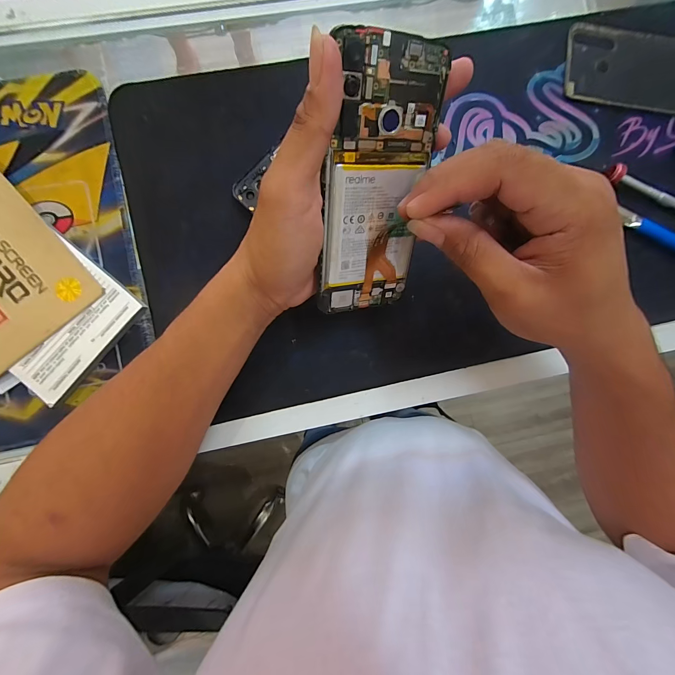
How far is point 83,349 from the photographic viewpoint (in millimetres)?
258

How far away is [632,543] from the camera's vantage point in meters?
0.256

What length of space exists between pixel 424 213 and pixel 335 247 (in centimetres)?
5.9

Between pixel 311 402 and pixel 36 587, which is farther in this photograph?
pixel 311 402

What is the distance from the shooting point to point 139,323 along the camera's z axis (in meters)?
0.273

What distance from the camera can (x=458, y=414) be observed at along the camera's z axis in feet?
4.480

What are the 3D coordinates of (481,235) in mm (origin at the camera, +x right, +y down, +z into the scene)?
(77, -54, 174)

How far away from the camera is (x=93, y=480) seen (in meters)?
0.195

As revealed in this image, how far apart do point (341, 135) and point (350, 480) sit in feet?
0.833

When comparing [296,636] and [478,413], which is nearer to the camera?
[296,636]

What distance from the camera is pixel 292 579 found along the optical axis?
19.2 centimetres

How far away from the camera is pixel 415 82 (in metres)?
0.174

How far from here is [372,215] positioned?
206mm

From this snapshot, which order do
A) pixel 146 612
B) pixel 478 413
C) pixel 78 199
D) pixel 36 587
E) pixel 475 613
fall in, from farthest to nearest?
pixel 478 413
pixel 146 612
pixel 78 199
pixel 36 587
pixel 475 613

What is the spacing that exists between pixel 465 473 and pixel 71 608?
275 mm

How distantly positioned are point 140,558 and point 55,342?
0.890m

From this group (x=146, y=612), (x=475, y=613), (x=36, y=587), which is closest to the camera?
(x=475, y=613)

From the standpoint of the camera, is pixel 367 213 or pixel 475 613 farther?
pixel 367 213

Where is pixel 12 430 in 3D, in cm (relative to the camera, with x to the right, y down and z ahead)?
(-26.5, 7.6, 26.7)

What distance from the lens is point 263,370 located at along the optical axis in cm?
27.7

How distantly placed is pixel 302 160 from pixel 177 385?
0.153 metres

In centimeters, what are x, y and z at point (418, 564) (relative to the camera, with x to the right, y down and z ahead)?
(4.5, 12.7, 18.4)

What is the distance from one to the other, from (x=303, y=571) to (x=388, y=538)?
5.5 centimetres
